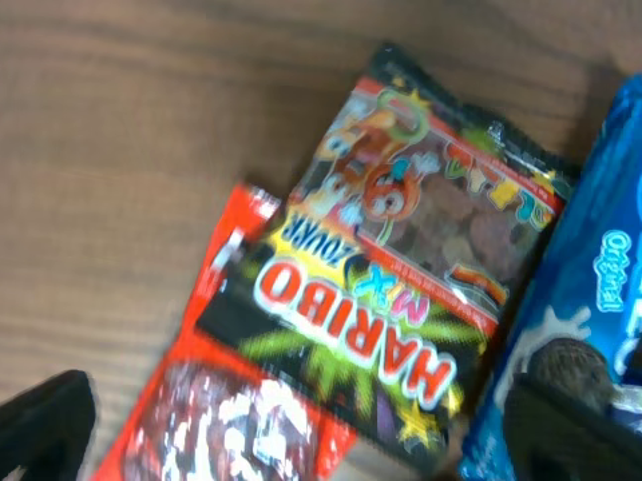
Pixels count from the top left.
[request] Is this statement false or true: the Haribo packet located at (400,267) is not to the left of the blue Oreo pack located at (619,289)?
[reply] false
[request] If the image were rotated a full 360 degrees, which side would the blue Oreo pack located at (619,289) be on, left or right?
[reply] right
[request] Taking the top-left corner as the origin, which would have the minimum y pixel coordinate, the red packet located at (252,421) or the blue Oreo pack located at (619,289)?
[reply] the blue Oreo pack
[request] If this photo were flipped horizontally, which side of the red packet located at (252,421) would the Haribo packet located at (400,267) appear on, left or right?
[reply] left
